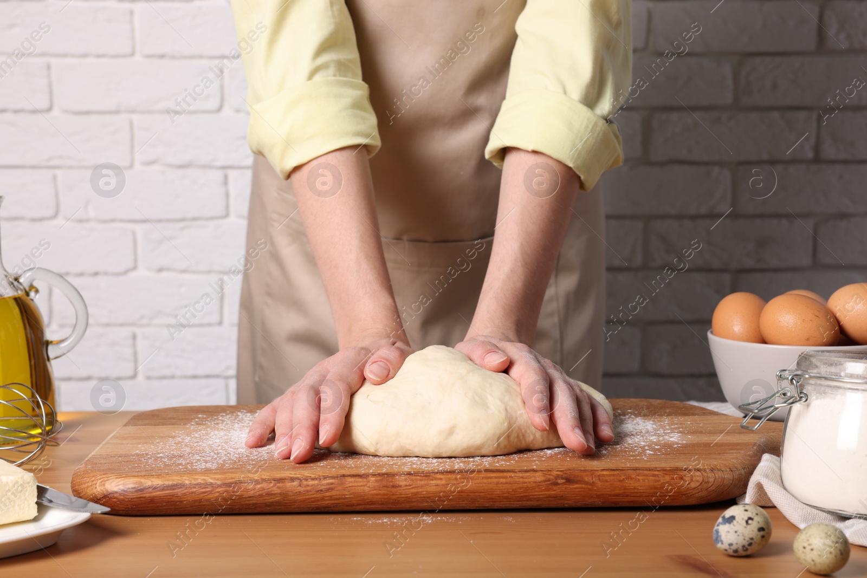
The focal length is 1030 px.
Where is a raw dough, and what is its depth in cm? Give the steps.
Position in the image: (445, 413)
Edges: (349, 413), (609, 410)
Apparent size = sqrt((609 - 349)^2 + (413 - 410)^2) = 260 px
Actual size: about 18.3 cm
Depth = focal length * actual size / apparent size = 1030 * 18.3 / 260 = 72.5 cm
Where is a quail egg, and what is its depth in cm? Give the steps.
Position in the image: (742, 530)
Edges: (713, 543), (770, 518)
Apparent size = sqrt((770 - 713)^2 + (543 - 518)^2) = 62 px
Actual size: about 3.5 cm
Depth = focal length * actual size / apparent size = 1030 * 3.5 / 62 = 58.1 cm
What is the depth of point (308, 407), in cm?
71.3
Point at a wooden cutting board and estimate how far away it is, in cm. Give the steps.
Position in the image: (368, 482)
Edges: (72, 482), (774, 450)
Apparent size = sqrt((774 - 72)^2 + (482 - 450)^2) = 703 px
Actual size: about 45.6 cm
Depth = focal length * actual size / apparent size = 1030 * 45.6 / 703 = 66.8 cm
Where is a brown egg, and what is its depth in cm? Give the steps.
Position in the image: (798, 322)
Edges: (761, 316), (839, 330)
Apparent size = sqrt((839 - 761)^2 + (330 - 316)^2) = 79 px
Actual size: about 6.1 cm
Depth = focal length * actual size / apparent size = 1030 * 6.1 / 79 = 79.5 cm
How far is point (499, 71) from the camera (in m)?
0.997
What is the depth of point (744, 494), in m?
0.683
